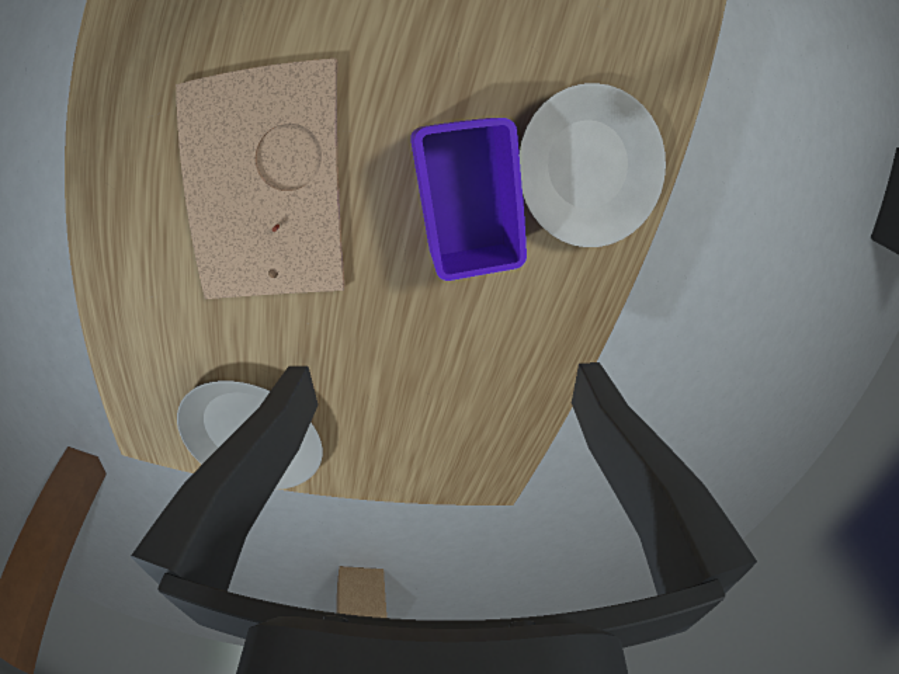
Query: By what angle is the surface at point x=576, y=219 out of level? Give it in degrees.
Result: 30
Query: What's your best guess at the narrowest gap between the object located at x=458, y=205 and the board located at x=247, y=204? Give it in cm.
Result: 6
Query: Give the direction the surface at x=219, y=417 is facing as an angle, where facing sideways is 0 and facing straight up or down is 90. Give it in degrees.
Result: 90
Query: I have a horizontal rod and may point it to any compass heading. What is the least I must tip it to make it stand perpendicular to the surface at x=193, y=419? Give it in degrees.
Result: 58
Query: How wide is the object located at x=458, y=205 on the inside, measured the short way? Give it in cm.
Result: 6
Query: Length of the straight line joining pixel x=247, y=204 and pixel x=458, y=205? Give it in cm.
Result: 17
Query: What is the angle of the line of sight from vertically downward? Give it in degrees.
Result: 33
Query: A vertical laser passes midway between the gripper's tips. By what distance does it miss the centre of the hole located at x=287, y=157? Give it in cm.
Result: 12
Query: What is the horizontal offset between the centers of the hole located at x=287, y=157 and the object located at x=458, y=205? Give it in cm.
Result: 14
